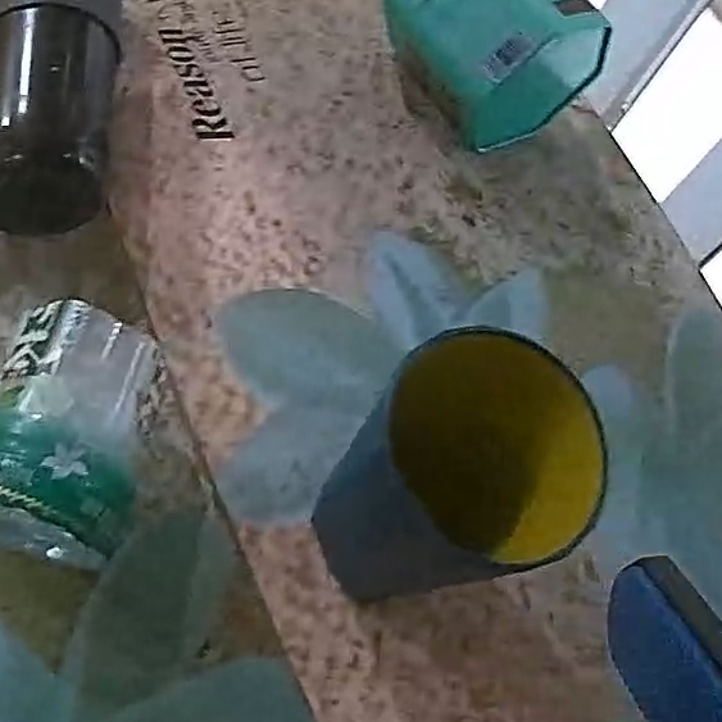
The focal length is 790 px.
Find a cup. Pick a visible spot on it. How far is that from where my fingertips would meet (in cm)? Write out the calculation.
Where the fingertips would meet: pixel (291, 543), depth ≈ 13.1 cm
Cup: pixel (476, 472), depth ≈ 28.0 cm
Forward = object depth − fingertip depth = 28.0 − 13.1 = 14.9 cm
Right of the fingertips ≈ 6.7 cm
Down from the fingertips ≈ 1.4 cm
Distance = √(forward² + right² + down²) = √(14.9² + 6.7² + 1.4²) = 16.4 cm
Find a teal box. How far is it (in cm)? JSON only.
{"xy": [484, 16], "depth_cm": 37.3}
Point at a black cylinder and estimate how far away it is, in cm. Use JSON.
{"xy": [41, 55], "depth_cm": 31.4}
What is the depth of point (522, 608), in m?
0.323
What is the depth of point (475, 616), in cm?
31.7
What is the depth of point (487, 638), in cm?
31.4
